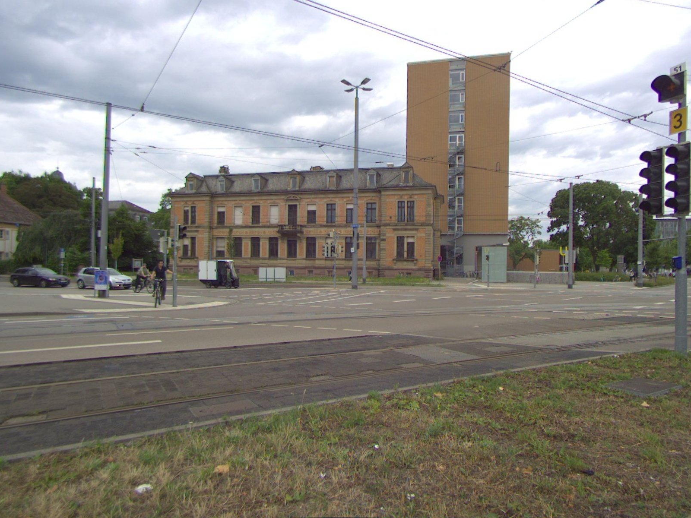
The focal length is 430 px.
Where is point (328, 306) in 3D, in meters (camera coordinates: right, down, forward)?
(-0.64, 1.70, 15.88)

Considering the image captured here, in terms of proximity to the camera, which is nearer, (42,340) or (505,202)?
(42,340)

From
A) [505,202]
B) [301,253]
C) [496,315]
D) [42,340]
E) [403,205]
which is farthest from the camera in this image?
[505,202]

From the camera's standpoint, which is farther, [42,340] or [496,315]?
[496,315]

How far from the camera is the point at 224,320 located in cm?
1152

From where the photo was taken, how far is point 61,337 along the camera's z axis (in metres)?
8.44

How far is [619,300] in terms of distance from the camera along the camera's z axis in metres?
20.7

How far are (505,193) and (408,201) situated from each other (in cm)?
3151

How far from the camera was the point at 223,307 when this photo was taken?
15536mm

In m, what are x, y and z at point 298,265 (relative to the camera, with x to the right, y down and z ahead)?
(-6.08, 0.84, 55.00)

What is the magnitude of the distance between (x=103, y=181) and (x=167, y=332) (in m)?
14.1

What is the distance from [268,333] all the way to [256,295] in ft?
41.9

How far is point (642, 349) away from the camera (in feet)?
24.0

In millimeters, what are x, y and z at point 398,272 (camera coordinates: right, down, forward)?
(6372, 1500, 51233)

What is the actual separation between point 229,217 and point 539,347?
53454mm

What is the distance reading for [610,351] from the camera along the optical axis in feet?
23.8

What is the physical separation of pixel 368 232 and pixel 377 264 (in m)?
4.15

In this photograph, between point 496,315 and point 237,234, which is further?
point 237,234

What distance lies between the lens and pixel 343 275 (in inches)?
1902

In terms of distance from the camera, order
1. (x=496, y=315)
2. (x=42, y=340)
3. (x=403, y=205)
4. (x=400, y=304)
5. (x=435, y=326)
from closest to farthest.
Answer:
(x=42, y=340) < (x=435, y=326) < (x=496, y=315) < (x=400, y=304) < (x=403, y=205)

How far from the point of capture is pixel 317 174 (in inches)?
2242

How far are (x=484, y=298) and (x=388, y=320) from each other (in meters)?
9.97

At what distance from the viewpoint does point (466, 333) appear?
9.64 meters
